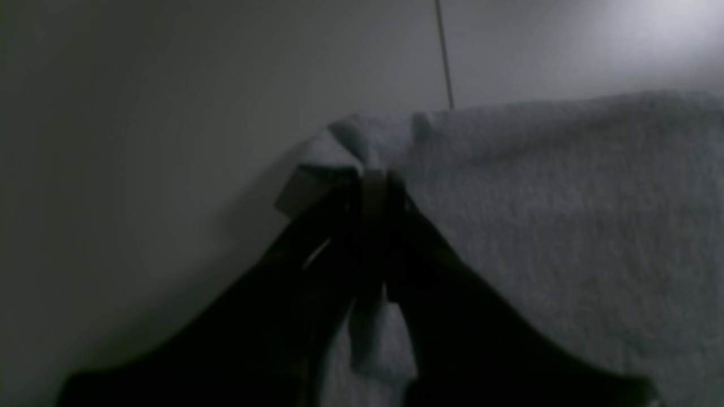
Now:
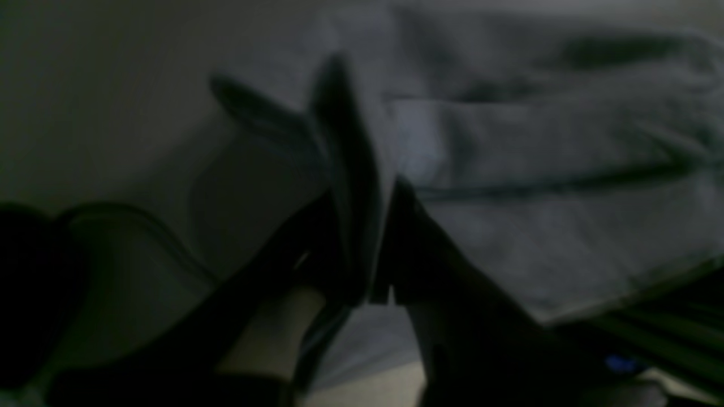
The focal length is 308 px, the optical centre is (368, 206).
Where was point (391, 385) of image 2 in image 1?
out of view
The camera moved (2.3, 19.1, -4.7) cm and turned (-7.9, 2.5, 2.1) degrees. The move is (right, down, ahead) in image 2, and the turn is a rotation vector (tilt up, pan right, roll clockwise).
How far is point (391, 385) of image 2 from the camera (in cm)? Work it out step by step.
Match in image 1: out of view, so can't triangulate
Estimated depth ≈ 18.2 cm
